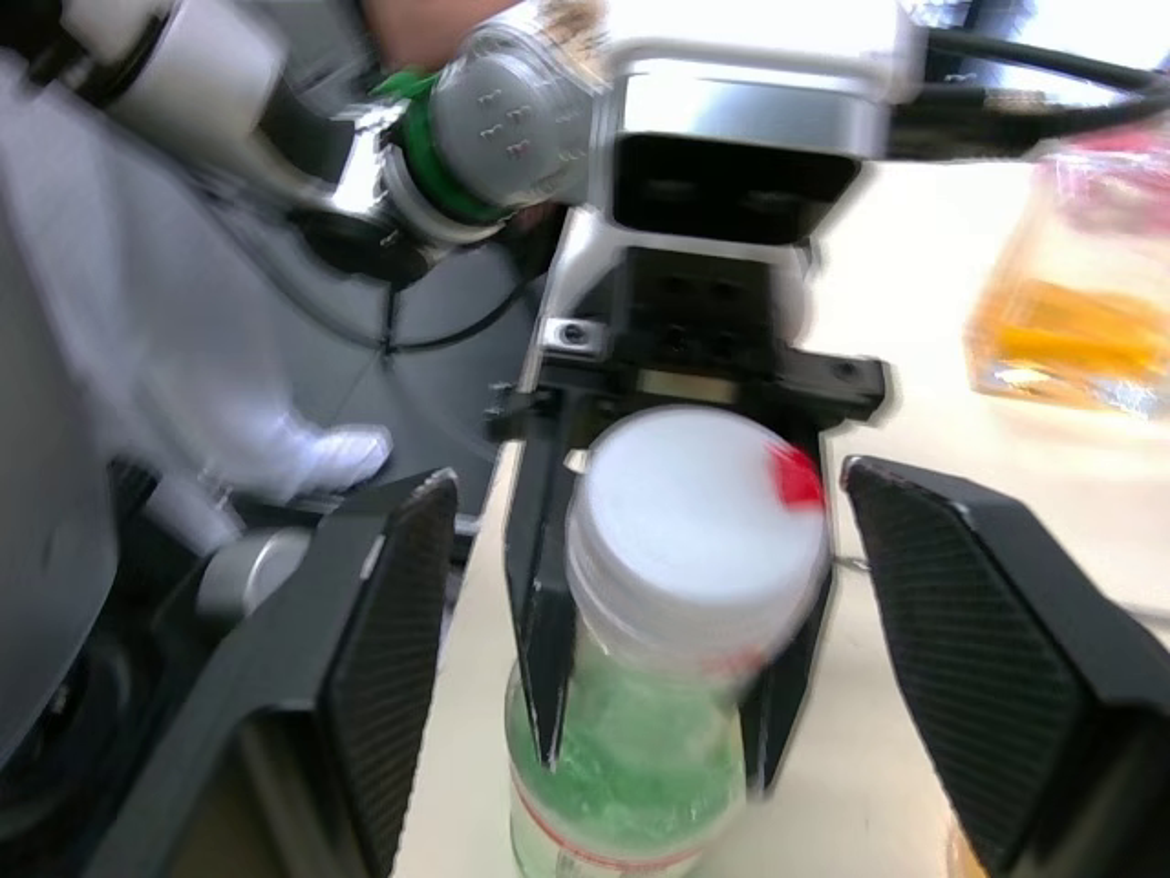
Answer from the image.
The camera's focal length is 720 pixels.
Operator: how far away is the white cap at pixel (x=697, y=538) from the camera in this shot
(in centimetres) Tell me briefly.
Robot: It's roughly 9.3 centimeters from the lens.
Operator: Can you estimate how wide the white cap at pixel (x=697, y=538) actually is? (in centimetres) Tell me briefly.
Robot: Probably around 3.4 centimeters.
